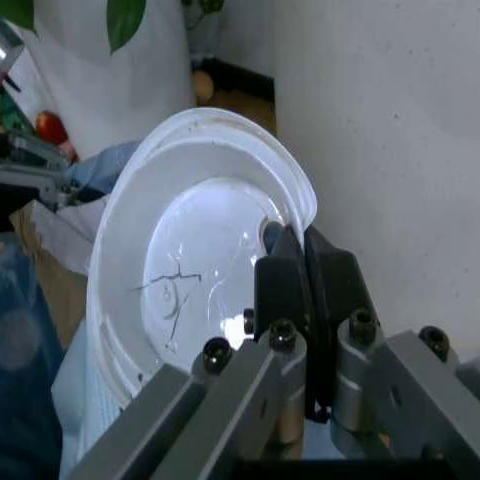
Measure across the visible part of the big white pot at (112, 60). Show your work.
Real size: about 32.1 cm
Edge pixels: (47, 83), (185, 35)
Apparent size = sqrt((185 - 47)^2 + (83 - 35)^2) = 146 px
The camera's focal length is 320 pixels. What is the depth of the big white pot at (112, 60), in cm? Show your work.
Distance = focal length * real size / apparent size = 320 * 32.1 / 146 = 70.4 cm
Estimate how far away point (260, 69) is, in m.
1.023
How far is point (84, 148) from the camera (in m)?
0.801
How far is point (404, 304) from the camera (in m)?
0.349
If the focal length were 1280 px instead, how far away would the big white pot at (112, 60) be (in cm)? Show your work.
Distance = focal length * real size / apparent size = 1280 * 32.1 / 146 = 281.4 cm
